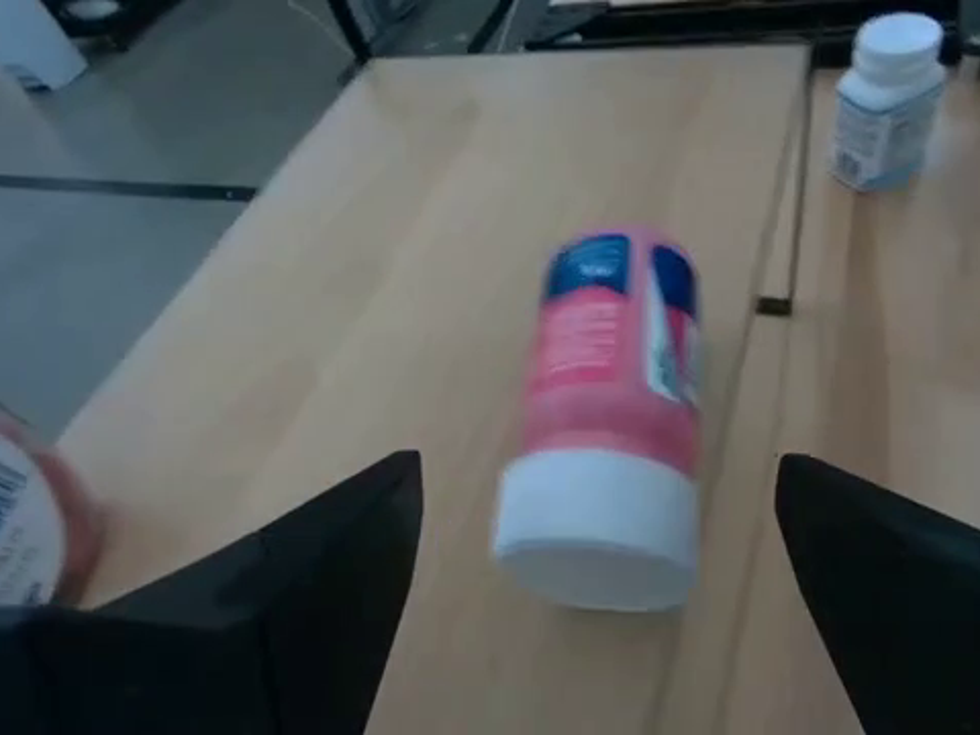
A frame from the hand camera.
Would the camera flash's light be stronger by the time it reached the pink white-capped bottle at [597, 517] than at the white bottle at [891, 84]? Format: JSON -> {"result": "yes"}
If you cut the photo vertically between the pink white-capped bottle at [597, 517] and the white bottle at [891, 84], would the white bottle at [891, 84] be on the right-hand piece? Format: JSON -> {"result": "yes"}
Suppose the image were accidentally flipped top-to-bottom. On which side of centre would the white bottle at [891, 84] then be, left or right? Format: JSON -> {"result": "right"}
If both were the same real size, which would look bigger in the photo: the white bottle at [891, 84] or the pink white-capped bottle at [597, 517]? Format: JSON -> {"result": "the pink white-capped bottle"}
